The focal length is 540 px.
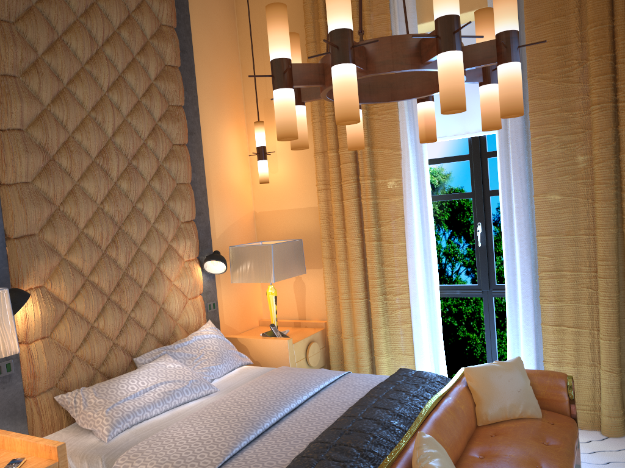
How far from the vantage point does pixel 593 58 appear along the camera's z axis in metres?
3.40

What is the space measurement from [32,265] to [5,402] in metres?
0.74

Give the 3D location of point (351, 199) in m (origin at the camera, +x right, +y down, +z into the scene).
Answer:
(0.31, -0.36, 4.29)

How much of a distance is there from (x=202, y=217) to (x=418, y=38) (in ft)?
8.80

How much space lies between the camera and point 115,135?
3.57 m

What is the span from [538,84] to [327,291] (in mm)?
2202

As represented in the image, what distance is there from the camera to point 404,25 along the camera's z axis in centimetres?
408

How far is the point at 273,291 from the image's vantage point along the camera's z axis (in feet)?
14.5

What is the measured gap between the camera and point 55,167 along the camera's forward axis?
10.4 feet

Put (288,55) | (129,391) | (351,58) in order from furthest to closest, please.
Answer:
(129,391)
(288,55)
(351,58)

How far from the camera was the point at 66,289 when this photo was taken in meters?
3.18

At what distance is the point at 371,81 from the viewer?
8.51ft

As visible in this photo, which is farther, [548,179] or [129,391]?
[548,179]

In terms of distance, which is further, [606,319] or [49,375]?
[606,319]

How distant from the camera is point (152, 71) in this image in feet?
12.7

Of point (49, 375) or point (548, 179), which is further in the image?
point (548, 179)

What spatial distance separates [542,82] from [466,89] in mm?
704

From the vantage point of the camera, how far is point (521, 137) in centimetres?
372

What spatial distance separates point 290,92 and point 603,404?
295cm

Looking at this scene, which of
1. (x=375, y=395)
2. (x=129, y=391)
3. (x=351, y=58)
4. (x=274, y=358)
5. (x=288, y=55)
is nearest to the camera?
(x=351, y=58)

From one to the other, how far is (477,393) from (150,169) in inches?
102

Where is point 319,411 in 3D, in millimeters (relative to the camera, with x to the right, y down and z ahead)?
(38, 905, 2952)

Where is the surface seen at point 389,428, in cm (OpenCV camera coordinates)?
(36, 87, 257)
